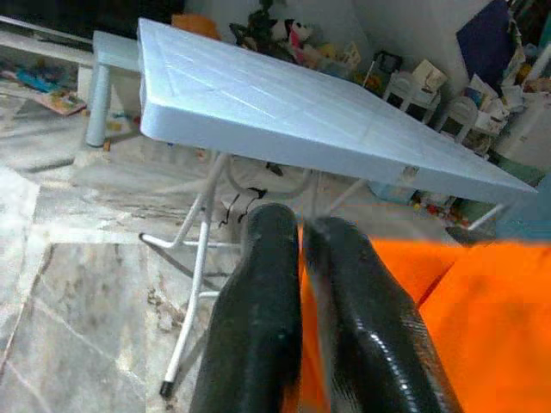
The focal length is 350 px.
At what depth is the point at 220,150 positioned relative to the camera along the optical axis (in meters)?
0.421

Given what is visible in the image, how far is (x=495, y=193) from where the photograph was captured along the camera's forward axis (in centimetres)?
67.6

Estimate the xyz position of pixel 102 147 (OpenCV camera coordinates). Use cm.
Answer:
(-79.0, -26.6, 156.8)

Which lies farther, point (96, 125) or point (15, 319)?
point (96, 125)

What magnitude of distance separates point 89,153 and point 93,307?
0.824 meters

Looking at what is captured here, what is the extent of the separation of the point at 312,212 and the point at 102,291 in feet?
2.082

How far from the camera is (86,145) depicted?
60.49 inches

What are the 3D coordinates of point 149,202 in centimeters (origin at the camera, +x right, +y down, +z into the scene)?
(-50.3, -1.4, 136.4)

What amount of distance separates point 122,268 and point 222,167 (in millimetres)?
538

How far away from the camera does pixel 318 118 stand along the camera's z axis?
59.1 cm

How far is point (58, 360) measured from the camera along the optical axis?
0.790 m

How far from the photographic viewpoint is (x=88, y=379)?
2.564 ft

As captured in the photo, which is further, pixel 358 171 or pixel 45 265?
pixel 45 265

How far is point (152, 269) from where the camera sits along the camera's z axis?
109.4 cm

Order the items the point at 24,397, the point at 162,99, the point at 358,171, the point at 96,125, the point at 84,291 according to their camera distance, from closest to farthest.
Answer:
1. the point at 162,99
2. the point at 358,171
3. the point at 24,397
4. the point at 84,291
5. the point at 96,125

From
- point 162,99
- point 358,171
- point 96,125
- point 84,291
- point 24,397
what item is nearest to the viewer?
point 162,99

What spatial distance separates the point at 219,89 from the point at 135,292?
72.0 centimetres

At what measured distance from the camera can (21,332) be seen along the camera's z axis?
81.3 centimetres

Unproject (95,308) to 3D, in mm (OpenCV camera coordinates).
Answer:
(-484, 273, 923)

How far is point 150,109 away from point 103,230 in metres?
0.917

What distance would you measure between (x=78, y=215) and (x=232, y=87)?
88.8 centimetres

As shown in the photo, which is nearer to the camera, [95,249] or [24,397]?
[24,397]

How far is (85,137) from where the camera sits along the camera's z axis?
5.221 feet
